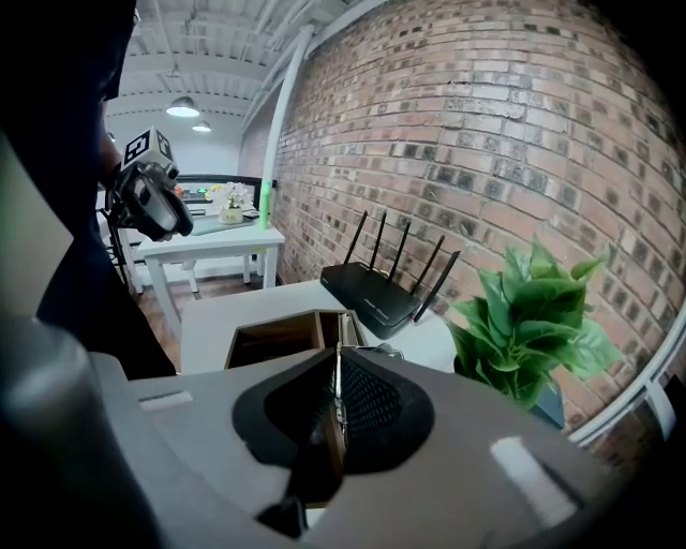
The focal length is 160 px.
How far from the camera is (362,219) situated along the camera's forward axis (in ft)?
1.560

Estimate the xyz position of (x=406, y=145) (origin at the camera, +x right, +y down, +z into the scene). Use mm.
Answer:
(222, -421, 445)

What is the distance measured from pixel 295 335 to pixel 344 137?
0.861 m

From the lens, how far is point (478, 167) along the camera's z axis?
303 mm

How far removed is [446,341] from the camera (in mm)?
349

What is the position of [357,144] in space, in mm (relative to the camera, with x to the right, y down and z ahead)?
(72, -555, 607)

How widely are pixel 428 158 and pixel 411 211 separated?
17.9 cm

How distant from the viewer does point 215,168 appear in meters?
3.118

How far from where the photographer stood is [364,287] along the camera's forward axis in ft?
1.351

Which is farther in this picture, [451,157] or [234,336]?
[451,157]

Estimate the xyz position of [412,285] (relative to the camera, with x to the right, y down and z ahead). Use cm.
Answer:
(23.5, 5.2, 50.9)

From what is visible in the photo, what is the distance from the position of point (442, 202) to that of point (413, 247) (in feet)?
0.535

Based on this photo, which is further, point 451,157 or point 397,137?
point 397,137

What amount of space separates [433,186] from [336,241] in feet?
1.642

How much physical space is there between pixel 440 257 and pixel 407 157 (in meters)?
0.348

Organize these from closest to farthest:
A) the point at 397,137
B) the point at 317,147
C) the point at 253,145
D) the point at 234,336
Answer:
1. the point at 234,336
2. the point at 397,137
3. the point at 317,147
4. the point at 253,145

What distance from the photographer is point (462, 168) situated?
33.7 cm

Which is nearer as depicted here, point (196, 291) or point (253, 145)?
point (196, 291)

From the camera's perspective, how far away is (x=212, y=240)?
0.513m

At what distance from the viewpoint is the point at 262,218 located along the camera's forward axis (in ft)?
2.309

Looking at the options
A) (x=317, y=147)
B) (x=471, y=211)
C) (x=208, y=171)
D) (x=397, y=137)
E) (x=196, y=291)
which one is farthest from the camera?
(x=208, y=171)

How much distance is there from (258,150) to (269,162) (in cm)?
157.1

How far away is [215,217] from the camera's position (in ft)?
2.313
